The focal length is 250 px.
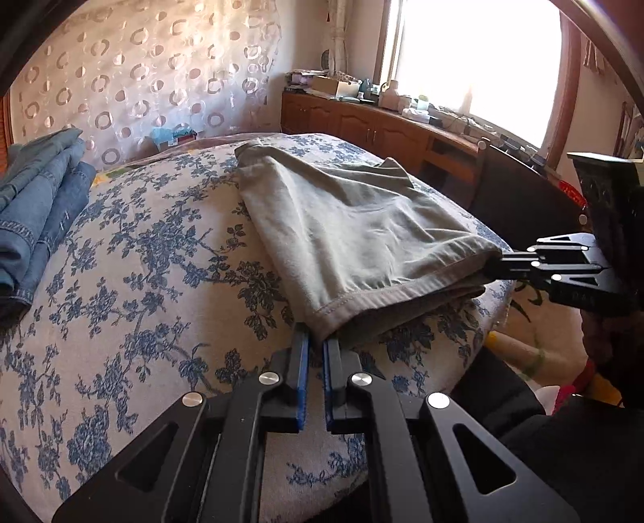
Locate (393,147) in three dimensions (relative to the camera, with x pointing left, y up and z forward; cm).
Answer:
(-46.0, 74.7, 131.0)

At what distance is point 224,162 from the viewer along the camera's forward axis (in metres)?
0.330

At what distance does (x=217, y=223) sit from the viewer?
0.222m

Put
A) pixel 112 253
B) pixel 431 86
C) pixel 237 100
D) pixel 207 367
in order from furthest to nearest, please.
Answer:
pixel 237 100 > pixel 431 86 > pixel 112 253 > pixel 207 367

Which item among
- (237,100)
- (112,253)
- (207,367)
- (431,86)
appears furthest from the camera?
(237,100)

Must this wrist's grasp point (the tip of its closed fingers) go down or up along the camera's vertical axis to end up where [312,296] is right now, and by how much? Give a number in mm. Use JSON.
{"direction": "up", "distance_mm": 20}

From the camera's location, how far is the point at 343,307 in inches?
5.45

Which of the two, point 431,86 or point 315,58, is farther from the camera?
point 315,58

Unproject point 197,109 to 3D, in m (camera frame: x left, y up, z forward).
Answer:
(0.933, 1.280, 1.493)

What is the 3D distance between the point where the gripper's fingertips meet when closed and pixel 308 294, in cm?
2.9

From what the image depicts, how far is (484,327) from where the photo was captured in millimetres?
171

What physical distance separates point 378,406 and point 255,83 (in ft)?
7.442

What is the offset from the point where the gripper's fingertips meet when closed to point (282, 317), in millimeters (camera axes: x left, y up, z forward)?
(21, 6, 30)

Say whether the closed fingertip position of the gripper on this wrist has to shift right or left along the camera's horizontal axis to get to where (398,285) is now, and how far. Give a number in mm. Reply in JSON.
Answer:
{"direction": "right", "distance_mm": 56}

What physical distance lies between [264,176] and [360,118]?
1.475m

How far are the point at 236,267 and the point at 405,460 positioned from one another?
17.0cm

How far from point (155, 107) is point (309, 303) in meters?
2.070

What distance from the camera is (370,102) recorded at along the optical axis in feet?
4.906

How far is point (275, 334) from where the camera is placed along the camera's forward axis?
0.150 metres

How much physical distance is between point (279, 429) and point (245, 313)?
99mm

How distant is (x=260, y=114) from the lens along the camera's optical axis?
1806mm

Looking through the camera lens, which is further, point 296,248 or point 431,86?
point 431,86

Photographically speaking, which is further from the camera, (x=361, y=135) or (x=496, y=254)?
(x=361, y=135)

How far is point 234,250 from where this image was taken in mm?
199

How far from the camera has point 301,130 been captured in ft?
6.038

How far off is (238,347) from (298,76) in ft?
7.439

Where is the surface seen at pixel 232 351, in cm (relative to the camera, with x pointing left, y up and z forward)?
(5.0, -4.7, 13.8)
